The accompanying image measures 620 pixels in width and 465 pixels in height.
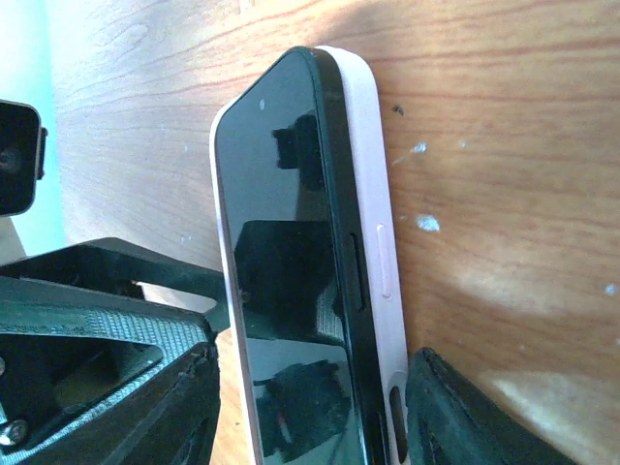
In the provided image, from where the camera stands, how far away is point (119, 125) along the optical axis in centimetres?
26.3

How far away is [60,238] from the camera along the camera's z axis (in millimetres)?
541

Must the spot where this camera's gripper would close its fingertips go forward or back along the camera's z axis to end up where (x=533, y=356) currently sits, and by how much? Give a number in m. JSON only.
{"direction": "back", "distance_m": 0.019}

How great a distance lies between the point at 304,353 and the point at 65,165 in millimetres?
442

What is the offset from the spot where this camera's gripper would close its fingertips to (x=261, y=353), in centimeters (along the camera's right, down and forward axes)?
(-1.7, 0.8, 2.9)

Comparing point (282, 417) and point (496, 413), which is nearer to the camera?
point (496, 413)

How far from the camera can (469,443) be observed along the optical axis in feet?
0.19

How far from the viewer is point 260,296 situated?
121 millimetres

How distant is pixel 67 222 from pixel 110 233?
19.6 cm

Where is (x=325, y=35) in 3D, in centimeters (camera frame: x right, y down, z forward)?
(0.5, -5.7, 11.0)

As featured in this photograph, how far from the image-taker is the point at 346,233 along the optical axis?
8.5cm

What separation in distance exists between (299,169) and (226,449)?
0.539 feet

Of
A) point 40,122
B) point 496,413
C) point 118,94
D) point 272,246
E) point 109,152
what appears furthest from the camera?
point 109,152

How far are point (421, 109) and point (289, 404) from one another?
90 millimetres

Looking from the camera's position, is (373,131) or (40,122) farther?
(40,122)

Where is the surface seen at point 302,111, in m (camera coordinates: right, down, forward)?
(-0.002, -0.028, 0.090)

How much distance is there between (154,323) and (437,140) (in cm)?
9.3

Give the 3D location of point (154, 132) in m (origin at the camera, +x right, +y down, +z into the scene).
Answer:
(-0.089, -0.057, 0.217)

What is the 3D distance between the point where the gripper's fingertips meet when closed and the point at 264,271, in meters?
0.03

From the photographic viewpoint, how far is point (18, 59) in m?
0.48

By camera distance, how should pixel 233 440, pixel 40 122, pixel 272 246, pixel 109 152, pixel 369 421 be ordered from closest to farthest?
pixel 369 421 < pixel 272 246 < pixel 40 122 < pixel 233 440 < pixel 109 152

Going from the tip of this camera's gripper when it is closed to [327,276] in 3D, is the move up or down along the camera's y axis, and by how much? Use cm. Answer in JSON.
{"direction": "up", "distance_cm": 2.2}

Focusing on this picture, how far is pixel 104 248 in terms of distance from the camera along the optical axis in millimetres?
161

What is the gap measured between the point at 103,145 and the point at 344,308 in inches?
11.35

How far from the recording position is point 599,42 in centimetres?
6.4

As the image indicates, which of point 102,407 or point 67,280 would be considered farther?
point 67,280

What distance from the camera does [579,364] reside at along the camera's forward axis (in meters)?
0.07
